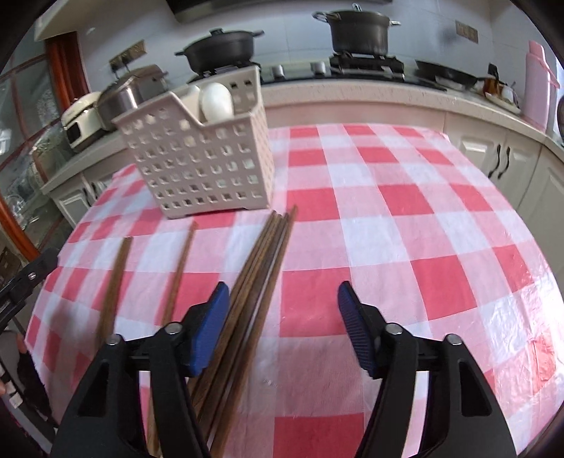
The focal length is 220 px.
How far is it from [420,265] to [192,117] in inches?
9.42

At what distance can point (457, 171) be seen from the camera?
25.6 centimetres

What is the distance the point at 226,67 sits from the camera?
1.668ft

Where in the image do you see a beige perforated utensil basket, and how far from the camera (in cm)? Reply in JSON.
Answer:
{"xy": [201, 159], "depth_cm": 19.5}

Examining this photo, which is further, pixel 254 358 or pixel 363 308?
pixel 254 358

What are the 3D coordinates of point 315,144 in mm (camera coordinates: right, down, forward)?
(55, -153, 353)

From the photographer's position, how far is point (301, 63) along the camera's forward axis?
0.740 metres

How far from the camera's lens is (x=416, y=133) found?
365 mm

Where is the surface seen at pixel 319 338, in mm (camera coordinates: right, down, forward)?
(25, 74, 138)

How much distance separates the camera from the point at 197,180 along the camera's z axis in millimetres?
214

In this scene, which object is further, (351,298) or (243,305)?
(243,305)

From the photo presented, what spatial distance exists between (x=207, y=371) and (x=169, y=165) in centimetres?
19.8

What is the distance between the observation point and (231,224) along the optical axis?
23.3 centimetres

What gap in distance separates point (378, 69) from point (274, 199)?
583 mm

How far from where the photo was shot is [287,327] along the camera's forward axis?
0.483ft

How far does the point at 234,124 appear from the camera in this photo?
169 millimetres

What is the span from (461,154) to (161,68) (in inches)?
48.27

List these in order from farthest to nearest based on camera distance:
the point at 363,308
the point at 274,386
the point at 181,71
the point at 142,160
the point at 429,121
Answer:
the point at 181,71
the point at 429,121
the point at 142,160
the point at 274,386
the point at 363,308
